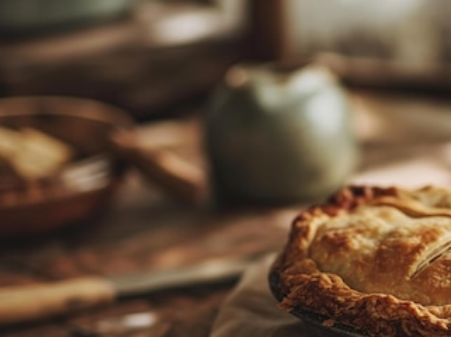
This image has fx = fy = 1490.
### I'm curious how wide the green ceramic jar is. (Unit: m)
The breadth of the green ceramic jar is about 0.13 m.

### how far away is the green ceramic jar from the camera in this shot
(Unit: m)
Along the camera's viewing axis, the green ceramic jar is 1.26 m out.

